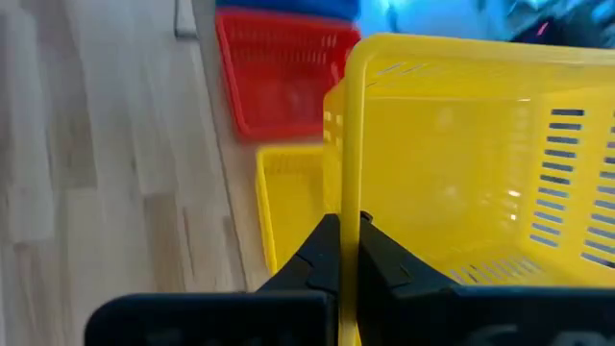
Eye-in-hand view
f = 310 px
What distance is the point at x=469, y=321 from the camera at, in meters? 0.037
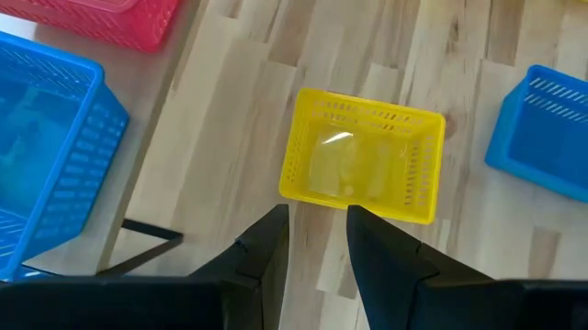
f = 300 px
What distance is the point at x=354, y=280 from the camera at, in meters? 0.332
